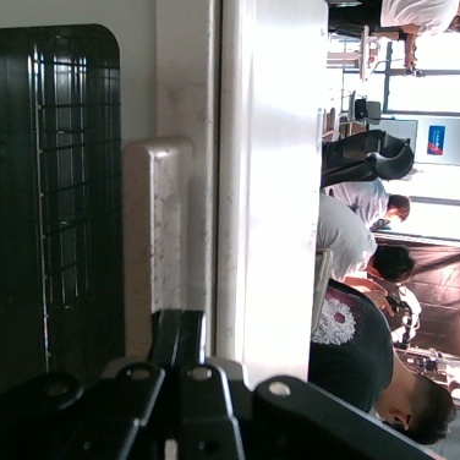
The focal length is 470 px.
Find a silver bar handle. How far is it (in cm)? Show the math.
Position in the image: (158, 228)
Edge pixels: (157, 138), (157, 310)
Apparent span = 310 - 138 = 172 px
True span ~ 5.8 cm
Distance = focal length * true span / apparent span = 470 * 5.8 / 172 = 15.8 cm
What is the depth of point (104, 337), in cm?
24.9
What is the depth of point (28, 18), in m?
0.19
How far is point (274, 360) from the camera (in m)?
0.25
